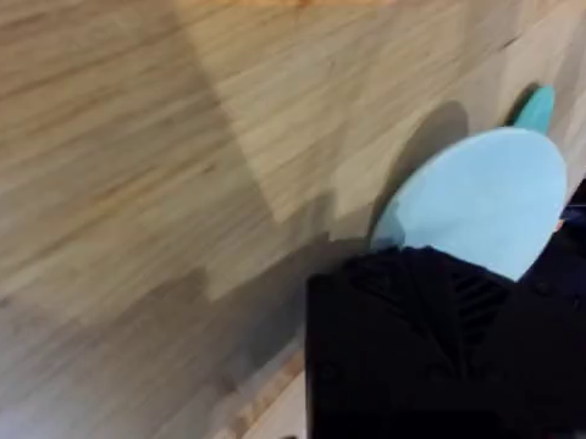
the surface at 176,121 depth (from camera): 96 millimetres
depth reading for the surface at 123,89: 84 millimetres
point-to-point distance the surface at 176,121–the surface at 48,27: 30 millimetres
